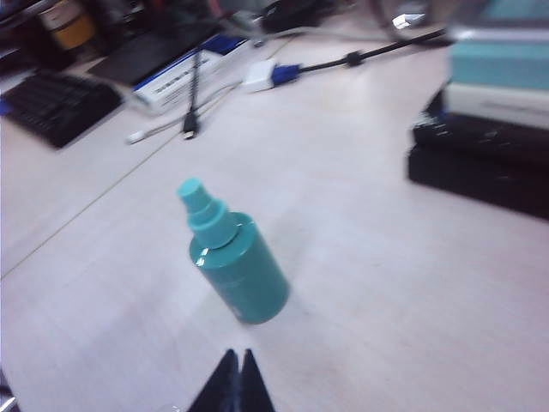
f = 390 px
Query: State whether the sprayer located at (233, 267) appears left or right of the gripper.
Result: left
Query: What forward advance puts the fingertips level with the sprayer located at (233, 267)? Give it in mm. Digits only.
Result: 121
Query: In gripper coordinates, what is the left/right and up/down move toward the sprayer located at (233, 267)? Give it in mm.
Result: left: 22; down: 76
